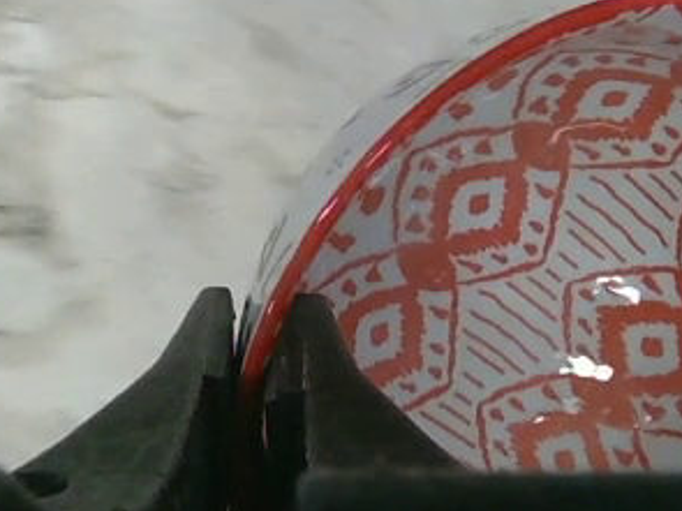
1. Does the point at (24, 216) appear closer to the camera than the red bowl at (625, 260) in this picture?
no
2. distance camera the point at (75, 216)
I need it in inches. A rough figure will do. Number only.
9
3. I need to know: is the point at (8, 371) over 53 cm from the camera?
no
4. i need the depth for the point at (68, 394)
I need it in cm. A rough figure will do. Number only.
25
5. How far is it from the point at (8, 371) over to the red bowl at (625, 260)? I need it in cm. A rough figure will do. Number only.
16
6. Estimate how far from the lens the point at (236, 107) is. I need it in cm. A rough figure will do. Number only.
21
